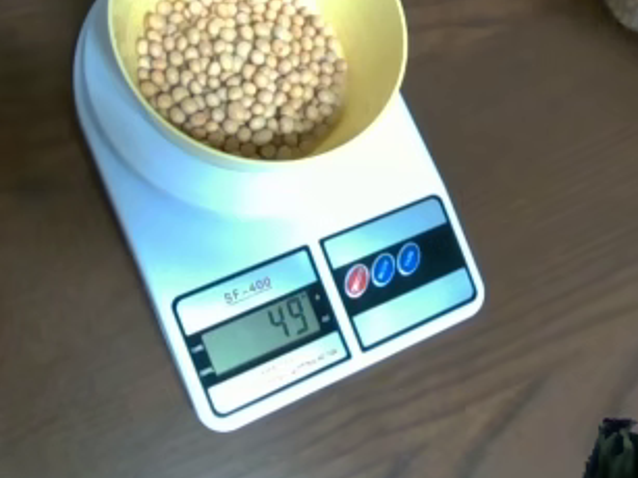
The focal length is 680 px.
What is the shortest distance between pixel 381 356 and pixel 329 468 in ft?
0.18

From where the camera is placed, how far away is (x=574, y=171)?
15.37 inches

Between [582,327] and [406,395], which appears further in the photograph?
[582,327]

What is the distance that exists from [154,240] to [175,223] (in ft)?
0.04

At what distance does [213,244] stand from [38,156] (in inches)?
3.67

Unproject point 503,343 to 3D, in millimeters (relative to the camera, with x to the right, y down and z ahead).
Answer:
(93, 53, 352)

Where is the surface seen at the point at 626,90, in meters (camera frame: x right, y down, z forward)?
(0.184, -0.089, 0.416)

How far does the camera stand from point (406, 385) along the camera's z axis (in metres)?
0.33

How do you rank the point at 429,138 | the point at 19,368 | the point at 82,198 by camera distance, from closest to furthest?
1. the point at 19,368
2. the point at 82,198
3. the point at 429,138

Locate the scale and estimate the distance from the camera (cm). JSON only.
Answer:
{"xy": [173, 242], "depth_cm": 29.0}

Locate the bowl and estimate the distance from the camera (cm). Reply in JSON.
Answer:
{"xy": [381, 11], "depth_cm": 28.7}

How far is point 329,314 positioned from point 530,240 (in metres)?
0.13

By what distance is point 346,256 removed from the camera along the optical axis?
31.4cm

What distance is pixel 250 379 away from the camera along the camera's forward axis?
0.29 metres

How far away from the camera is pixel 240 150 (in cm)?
28.0

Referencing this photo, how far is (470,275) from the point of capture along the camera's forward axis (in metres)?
0.34

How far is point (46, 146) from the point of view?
306mm

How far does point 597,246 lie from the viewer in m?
0.38

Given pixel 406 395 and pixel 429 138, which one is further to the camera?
pixel 429 138
